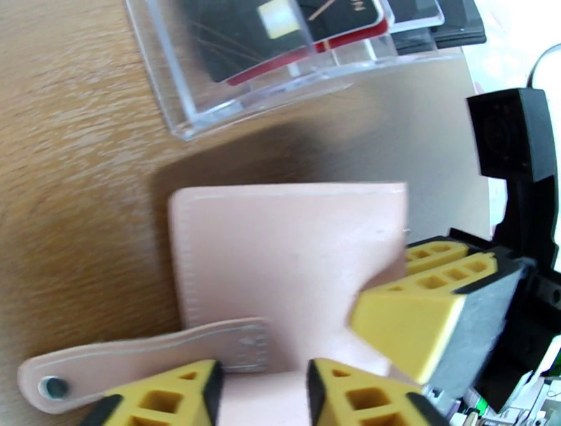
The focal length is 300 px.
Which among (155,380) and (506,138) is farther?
(506,138)

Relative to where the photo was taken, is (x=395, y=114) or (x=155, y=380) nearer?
(x=155, y=380)

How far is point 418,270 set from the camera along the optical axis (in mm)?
112

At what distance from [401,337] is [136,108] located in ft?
0.354

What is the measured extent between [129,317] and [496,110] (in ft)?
0.547

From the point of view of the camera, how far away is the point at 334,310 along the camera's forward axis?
9.3 cm

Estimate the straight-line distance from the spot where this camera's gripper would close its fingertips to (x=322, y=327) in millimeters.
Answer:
20

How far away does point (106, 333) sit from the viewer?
0.071 metres

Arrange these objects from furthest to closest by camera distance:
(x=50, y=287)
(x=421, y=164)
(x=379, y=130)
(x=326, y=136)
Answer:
(x=421, y=164), (x=379, y=130), (x=326, y=136), (x=50, y=287)

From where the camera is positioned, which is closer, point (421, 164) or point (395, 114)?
point (395, 114)

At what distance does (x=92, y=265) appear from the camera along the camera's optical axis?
6.9 cm

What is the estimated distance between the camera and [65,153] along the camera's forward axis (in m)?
0.063

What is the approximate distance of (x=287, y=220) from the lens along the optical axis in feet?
0.282

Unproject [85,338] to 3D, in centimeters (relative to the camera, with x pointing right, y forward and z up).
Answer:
(-5.3, 6.7, -3.4)

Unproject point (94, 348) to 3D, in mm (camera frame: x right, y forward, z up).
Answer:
(-50, 68, -37)

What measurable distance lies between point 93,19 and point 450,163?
0.296 metres

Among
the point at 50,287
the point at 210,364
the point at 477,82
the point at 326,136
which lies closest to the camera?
the point at 50,287

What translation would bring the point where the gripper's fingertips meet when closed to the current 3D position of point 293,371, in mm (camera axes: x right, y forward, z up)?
(7, 4, -5)

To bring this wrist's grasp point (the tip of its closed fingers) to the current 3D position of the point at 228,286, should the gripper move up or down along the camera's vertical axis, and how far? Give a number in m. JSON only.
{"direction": "up", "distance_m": 0.029}

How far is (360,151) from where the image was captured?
0.140 metres

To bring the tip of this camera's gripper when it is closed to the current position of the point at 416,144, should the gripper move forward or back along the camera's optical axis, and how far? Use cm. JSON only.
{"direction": "forward", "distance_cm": 9.5}

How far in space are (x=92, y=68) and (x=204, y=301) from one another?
0.077 m

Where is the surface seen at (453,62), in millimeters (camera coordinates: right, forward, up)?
(255, 295, 218)

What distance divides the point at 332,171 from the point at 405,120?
9.3 centimetres

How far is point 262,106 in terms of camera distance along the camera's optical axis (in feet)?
0.330

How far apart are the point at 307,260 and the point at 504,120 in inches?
4.35

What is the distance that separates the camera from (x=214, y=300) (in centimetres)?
8.5
